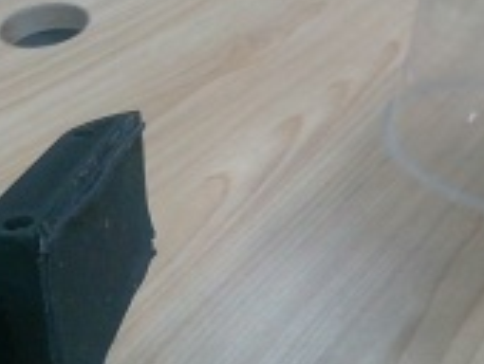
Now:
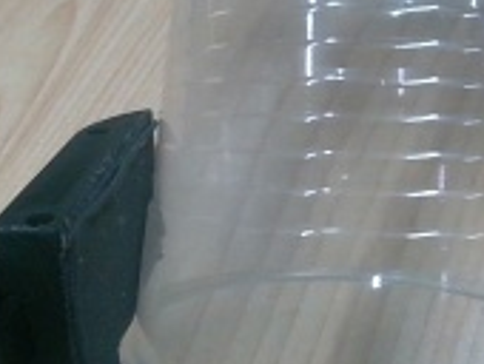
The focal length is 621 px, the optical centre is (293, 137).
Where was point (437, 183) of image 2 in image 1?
out of view
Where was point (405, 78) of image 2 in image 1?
out of view
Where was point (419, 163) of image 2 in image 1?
out of view
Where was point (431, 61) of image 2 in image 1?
out of view
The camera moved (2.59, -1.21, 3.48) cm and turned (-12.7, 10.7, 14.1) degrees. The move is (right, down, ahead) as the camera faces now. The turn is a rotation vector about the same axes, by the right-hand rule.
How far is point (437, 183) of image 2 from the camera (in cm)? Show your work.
Match in image 1: out of view, so can't triangulate
Depth by eye ≈ 8.2 cm
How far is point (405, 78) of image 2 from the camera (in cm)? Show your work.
Match in image 1: out of view, so can't triangulate
Depth by eye ≈ 8.4 cm
